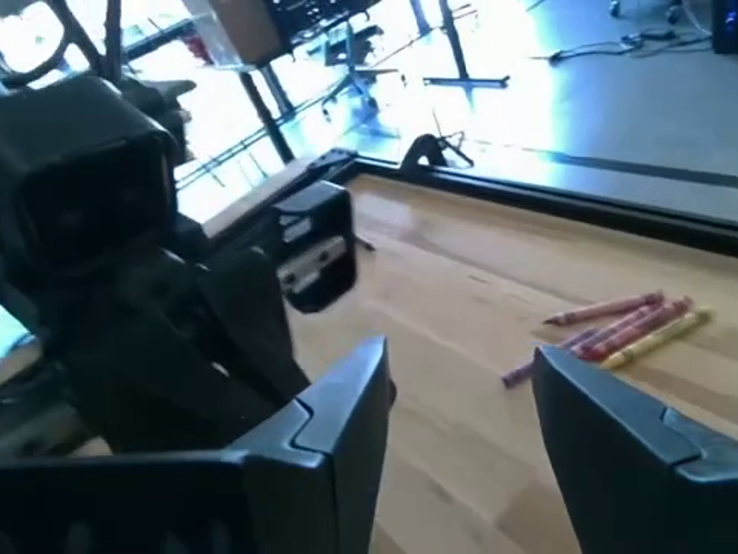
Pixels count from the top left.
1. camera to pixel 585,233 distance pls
Close to 44.8 centimeters.
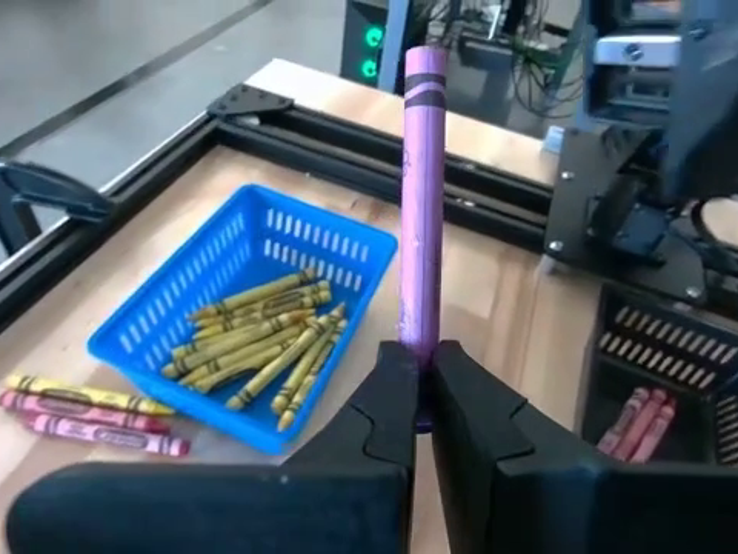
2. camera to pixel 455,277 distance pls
Close to 38.4 centimeters.
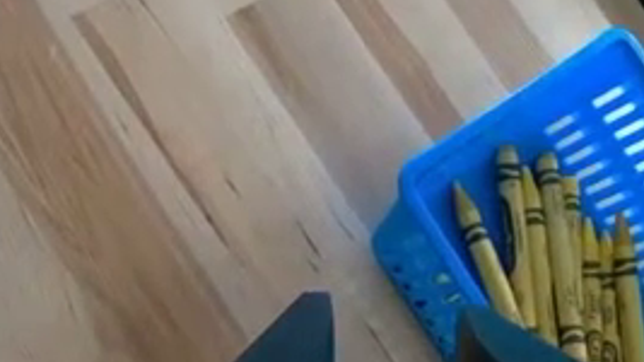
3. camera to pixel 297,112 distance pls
Close to 27.6 centimeters.
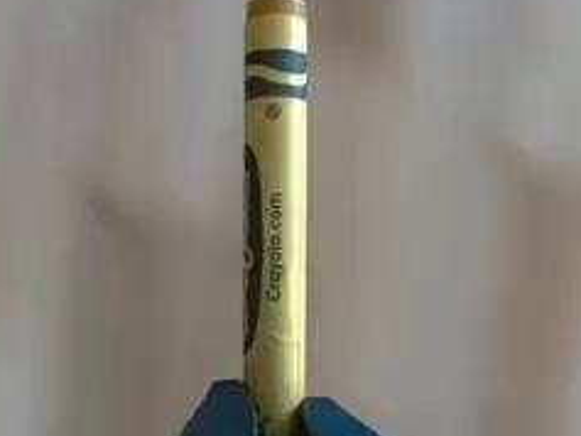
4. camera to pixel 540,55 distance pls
Close to 25.6 centimeters.
